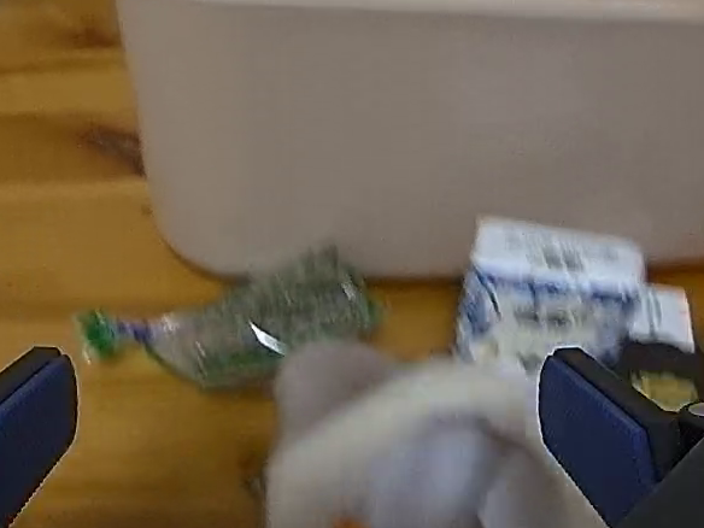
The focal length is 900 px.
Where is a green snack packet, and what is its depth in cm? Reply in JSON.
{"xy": [223, 345], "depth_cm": 25.3}
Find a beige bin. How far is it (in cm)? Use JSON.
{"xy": [397, 18], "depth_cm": 22.7}
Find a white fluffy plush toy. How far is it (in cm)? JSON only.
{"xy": [410, 481], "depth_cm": 20.6}
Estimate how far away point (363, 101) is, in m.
0.247
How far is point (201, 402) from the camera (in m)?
0.273
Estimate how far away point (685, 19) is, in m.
0.229
